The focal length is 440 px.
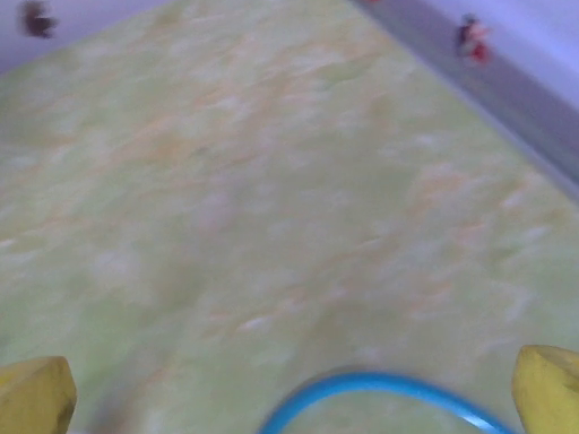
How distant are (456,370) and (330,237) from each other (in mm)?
104

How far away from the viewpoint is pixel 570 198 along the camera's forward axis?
275 millimetres

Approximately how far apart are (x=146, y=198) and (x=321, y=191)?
12.9cm

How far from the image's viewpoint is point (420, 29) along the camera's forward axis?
1.412 feet

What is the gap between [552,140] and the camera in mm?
316

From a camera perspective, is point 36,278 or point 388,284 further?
point 36,278

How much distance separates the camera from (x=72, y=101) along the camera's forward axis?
39.4cm

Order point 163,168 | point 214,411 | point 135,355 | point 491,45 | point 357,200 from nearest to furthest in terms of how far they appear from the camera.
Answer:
1. point 214,411
2. point 135,355
3. point 357,200
4. point 163,168
5. point 491,45

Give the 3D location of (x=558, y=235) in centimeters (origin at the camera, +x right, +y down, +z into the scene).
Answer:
(16.0, 1.1, 26.4)

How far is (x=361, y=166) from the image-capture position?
310 mm

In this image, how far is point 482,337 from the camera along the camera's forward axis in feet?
0.789

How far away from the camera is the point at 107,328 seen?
0.901 feet

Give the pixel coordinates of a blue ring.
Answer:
(382,399)

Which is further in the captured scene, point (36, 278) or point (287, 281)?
point (36, 278)

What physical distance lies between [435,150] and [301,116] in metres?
0.105

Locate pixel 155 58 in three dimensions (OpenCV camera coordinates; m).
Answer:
(-0.127, -0.150, 0.409)

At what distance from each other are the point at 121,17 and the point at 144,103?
0.164 metres

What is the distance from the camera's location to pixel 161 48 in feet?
1.365
